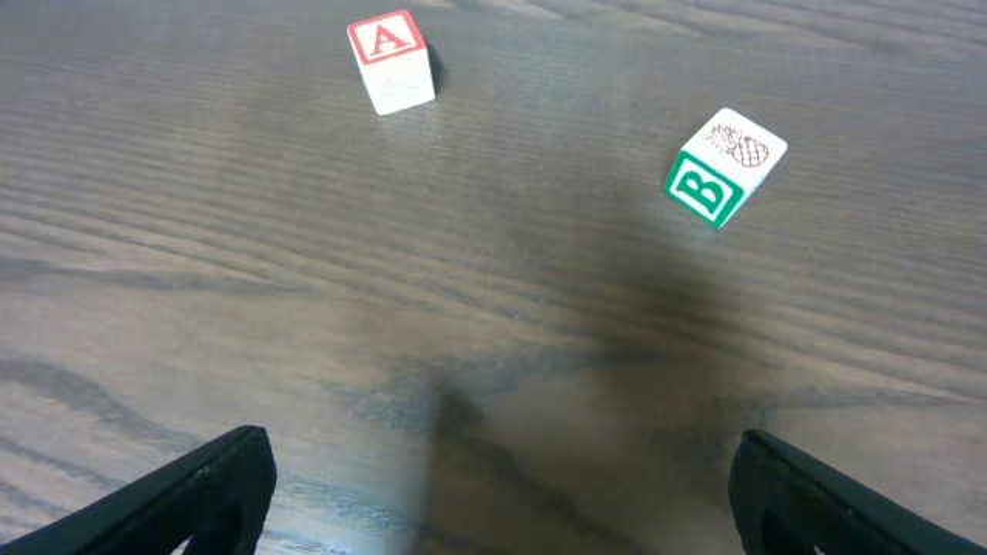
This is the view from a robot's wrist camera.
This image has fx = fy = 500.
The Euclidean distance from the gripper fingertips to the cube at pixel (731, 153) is 15.6 centimetres.
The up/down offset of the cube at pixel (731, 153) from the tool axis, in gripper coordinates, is 3.1 centimetres up.
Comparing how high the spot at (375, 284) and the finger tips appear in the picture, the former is higher.
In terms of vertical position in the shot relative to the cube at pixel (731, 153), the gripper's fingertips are further down.
